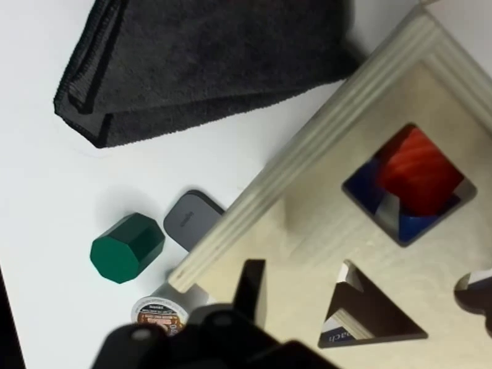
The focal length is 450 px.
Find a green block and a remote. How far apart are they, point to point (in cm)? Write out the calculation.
Green block: pixel (127, 248), depth: about 31.9 cm
Remote: pixel (191, 219), depth: about 33.7 cm
Gap across the image: about 4.6 cm
Depth gap = 33.7 - 31.9 = 1.8 cm
Straight-line distance = sqrt(gap across the image^2 + depth gap^2) = sqrt(4.6^2 + 1.8^2) = 4.9 cm
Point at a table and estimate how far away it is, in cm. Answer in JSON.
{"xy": [62, 346], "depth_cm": 44.5}
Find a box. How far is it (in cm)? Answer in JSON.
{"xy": [301, 158], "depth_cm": 15.4}
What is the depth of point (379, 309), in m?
0.200
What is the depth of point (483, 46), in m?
0.251
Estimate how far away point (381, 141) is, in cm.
15.2
